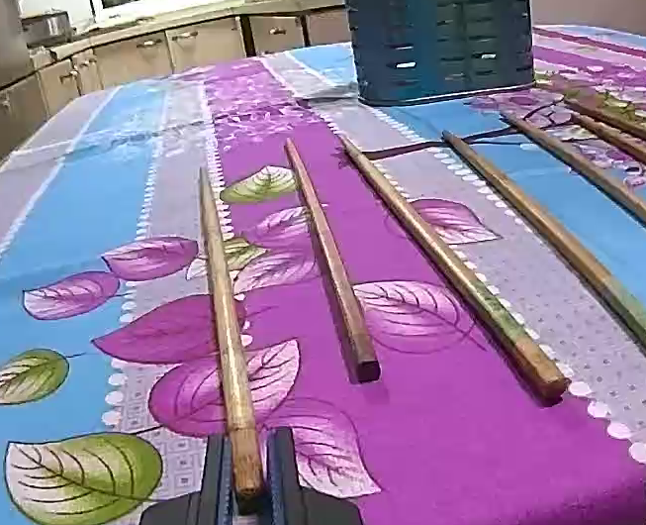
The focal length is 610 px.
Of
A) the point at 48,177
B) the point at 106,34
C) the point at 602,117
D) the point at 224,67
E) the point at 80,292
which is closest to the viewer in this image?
the point at 80,292

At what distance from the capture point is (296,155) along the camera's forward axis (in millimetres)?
333

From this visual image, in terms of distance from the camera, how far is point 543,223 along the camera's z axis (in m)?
0.22

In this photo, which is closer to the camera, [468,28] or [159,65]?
[468,28]

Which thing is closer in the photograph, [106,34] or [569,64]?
[569,64]

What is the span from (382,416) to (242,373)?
0.04 metres

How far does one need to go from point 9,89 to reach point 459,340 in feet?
3.77

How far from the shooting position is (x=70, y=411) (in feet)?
0.51

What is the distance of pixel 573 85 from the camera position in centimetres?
44.3

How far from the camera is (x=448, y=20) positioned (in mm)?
407

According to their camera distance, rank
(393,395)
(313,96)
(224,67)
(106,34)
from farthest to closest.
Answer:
(106,34) > (224,67) > (313,96) > (393,395)

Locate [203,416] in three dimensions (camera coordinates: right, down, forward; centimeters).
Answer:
(-3.0, 3.9, 15.0)

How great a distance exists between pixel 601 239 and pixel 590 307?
0.161ft

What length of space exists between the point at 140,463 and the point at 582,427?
10.5cm

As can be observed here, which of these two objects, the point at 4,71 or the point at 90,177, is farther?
the point at 4,71

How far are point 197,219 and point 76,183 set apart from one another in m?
0.14

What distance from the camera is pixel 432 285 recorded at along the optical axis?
196 mm

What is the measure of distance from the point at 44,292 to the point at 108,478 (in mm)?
120

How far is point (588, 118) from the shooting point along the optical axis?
13.93 inches

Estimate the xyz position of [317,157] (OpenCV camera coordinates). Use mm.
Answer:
(-3, -58, 334)

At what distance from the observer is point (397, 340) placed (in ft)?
0.56

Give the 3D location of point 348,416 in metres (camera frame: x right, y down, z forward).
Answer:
(0.007, 0.037, 0.144)

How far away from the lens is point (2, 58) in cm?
103.5
